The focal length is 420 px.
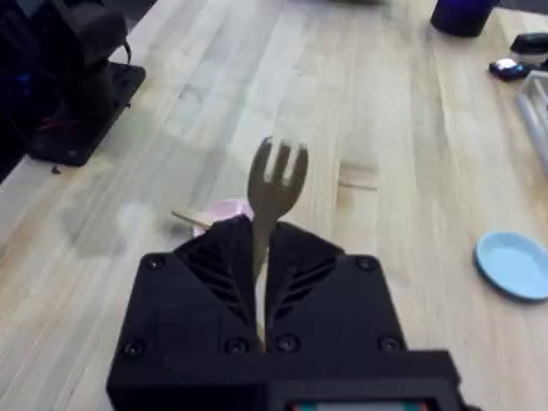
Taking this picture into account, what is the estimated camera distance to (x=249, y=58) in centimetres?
64.6

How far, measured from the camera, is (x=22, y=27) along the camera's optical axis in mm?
1124

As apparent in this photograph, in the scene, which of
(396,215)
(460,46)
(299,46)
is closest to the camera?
(396,215)

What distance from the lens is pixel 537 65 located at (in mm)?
696

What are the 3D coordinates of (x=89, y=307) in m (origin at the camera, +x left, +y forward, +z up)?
(0.160, 0.357, -0.089)

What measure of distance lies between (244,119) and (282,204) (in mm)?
374

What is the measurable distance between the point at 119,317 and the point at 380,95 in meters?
0.47

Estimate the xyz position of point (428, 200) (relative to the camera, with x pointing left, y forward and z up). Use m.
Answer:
(-0.176, 0.484, 0.006)

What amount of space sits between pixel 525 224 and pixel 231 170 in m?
0.33

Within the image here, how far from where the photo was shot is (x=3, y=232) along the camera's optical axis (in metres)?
0.40

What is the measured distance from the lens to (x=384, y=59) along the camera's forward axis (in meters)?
0.68

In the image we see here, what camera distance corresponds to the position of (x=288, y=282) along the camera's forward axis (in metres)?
0.14

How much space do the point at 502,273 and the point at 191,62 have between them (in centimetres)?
49.4

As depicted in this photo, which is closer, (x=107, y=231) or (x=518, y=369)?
(x=518, y=369)

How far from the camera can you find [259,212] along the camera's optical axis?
0.20 m

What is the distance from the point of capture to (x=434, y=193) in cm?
49.2

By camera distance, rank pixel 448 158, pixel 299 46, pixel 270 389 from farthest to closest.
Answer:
pixel 299 46, pixel 448 158, pixel 270 389

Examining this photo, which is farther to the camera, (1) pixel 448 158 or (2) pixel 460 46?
(2) pixel 460 46

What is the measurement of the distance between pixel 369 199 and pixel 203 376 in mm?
397

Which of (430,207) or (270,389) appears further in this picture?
(430,207)

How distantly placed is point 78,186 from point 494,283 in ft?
1.44

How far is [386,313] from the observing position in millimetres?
128

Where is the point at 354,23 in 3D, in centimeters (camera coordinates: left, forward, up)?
(-14.5, 75.8, 33.1)
